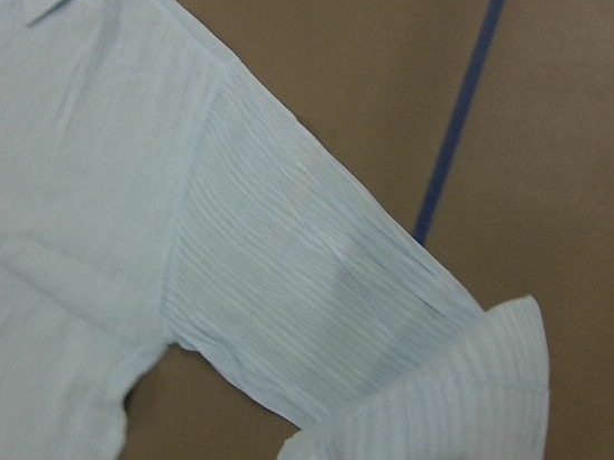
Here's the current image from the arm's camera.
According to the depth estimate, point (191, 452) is 0.36 m from the camera.
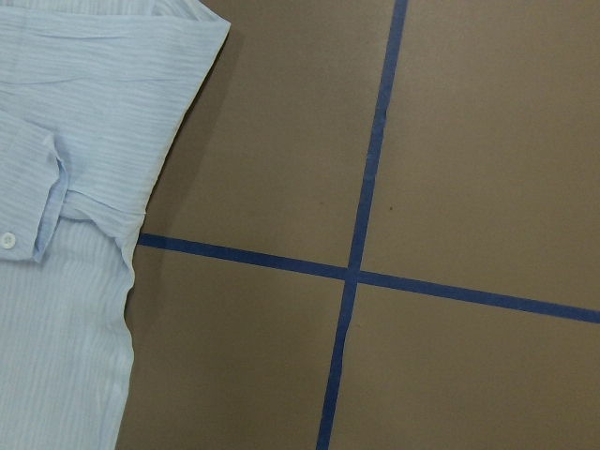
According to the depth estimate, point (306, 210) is 0.34 m from the camera.
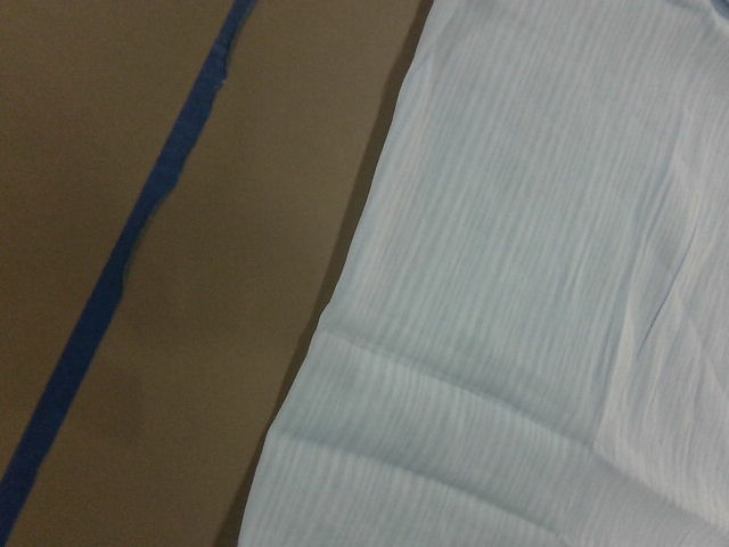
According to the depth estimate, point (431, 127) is 0.23 m from the camera.
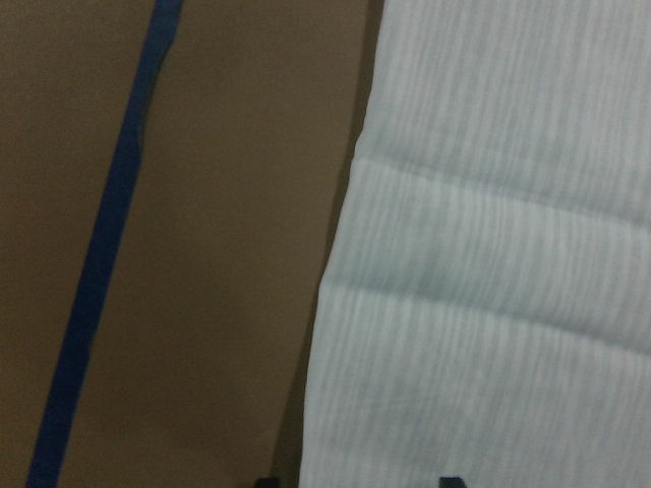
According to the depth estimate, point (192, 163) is 0.16 m from the camera.
